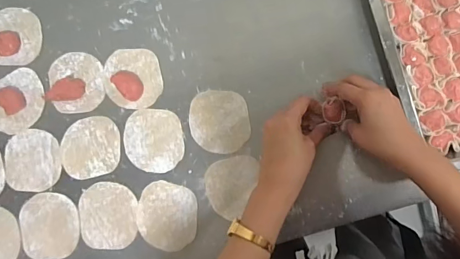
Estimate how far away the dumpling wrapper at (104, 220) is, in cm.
51.3
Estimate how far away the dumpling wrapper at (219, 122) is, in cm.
51.9
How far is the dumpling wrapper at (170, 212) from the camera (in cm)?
50.6
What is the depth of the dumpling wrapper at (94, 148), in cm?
52.7
